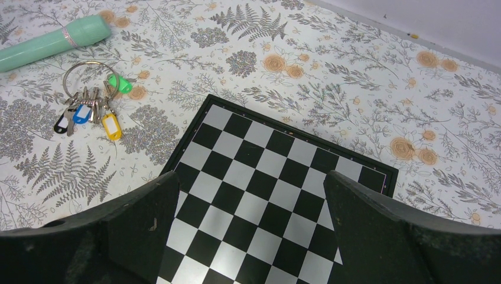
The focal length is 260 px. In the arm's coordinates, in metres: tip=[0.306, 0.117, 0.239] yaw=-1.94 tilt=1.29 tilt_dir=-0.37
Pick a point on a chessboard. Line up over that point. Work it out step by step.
Chessboard: at (251, 235)
Where the gripper would land: (253, 222)
Offset right in the image ≈ -0.003 m
Offset up in the image ≈ -0.017 m
Image right, in the arm's axes = (cos(yaw), sin(yaw)) = (cos(-1.94), sin(-1.94)) = (-0.361, -0.933)
Image up, in the arm's axes = (-sin(yaw), cos(yaw)) = (0.933, -0.361)
Move = offset right × image right + offset up × image up = -0.003 × (-0.361, -0.933) + (-0.017) × (0.933, -0.361) = (-0.015, 0.009) m
Target = tip + move = (0.306, 0.117) + (-0.015, 0.009) = (0.291, 0.126) m
Distance to move = √((-0.015)² + 0.009²) = 0.017 m
Lined up before the move (within 0.02 m)? 0.017 < 0.02, so yes
